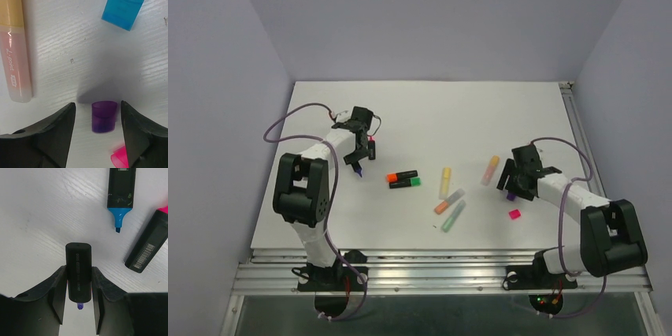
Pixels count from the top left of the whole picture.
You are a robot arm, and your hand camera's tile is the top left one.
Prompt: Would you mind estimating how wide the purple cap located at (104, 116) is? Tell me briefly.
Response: Side to side, the width of the purple cap located at (104, 116) is about 0.025 meters.

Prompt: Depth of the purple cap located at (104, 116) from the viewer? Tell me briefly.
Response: The depth of the purple cap located at (104, 116) is 0.137 meters.

